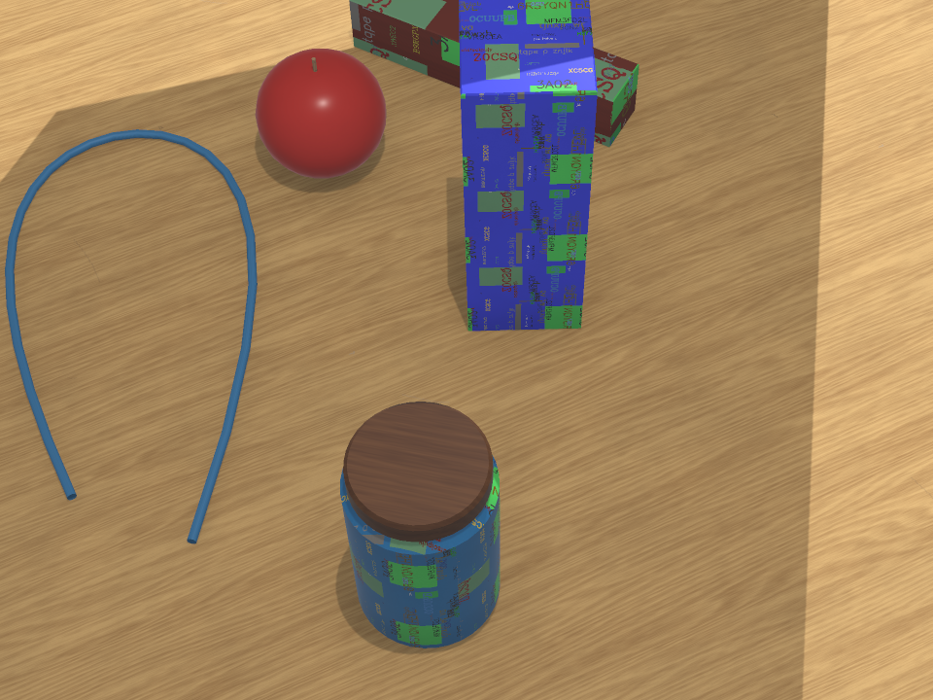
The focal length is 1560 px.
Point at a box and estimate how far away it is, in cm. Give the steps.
Pixel: (526, 159)
Opposite edges: (463, 165), (592, 162)
Apparent size = √((592 - 463)² + (165 - 162)²) = 129 px
Physical size ≈ 6.9 cm
Depth = focal length × physical size / apparent size = 1560 × 6.9 / 129 = 83.4 cm
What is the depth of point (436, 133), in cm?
105.3
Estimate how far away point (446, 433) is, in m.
0.76
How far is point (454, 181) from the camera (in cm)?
102.9
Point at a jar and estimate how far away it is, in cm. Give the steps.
Pixel: (423, 523)
Opposite edges: (346, 526), (499, 523)
Apparent size = √((499 - 346)² + (526 - 523)²) = 153 px
Physical size ≈ 7.5 cm
Depth = focal length × physical size / apparent size = 1560 × 7.5 / 153 = 76.5 cm
